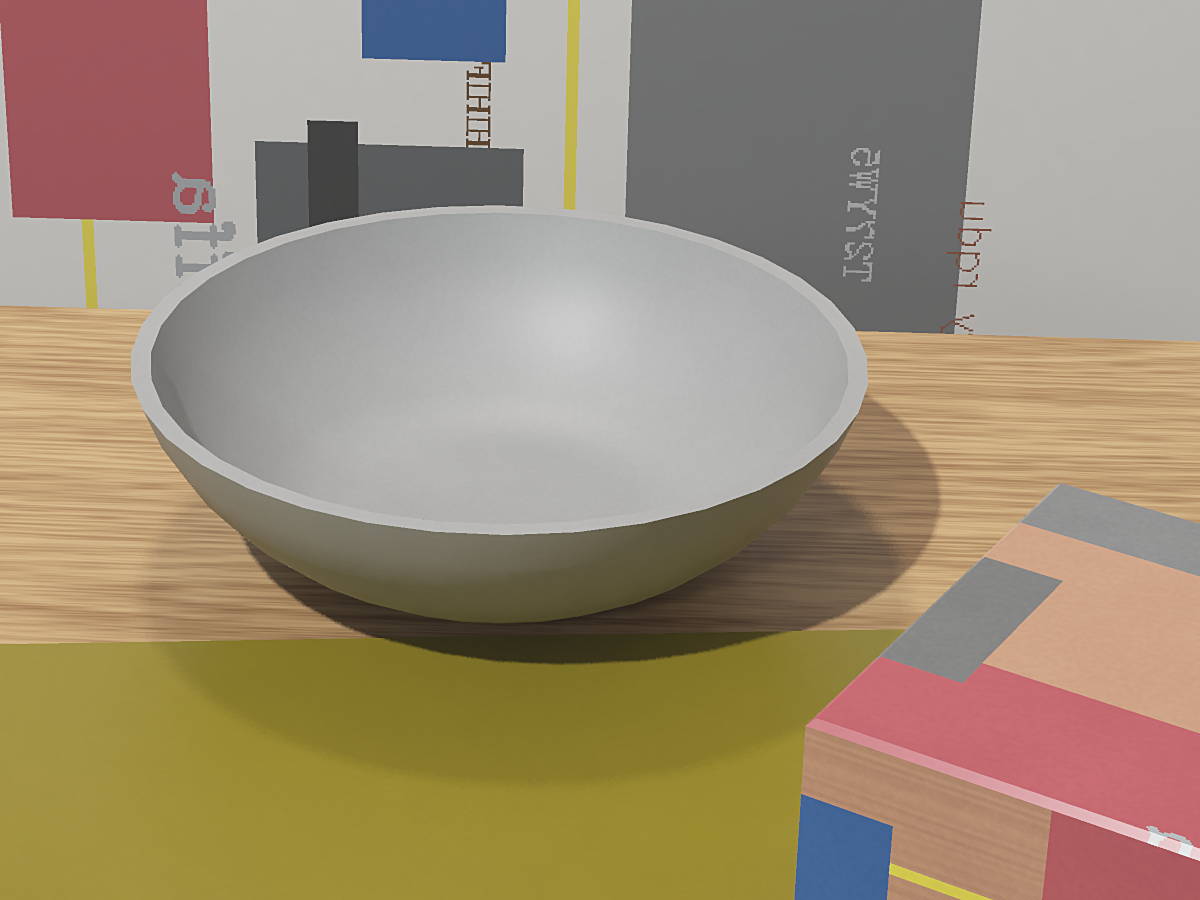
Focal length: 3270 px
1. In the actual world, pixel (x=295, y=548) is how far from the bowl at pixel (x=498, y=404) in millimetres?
82
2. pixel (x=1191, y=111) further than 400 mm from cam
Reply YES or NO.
YES
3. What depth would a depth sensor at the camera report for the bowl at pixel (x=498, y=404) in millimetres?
543
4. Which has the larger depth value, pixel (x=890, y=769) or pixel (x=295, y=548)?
pixel (x=295, y=548)
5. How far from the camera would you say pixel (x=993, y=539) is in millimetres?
521
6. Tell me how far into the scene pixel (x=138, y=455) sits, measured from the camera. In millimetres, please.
539
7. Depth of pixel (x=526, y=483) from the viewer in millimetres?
523
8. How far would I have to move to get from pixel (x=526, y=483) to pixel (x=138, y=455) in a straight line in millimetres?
66
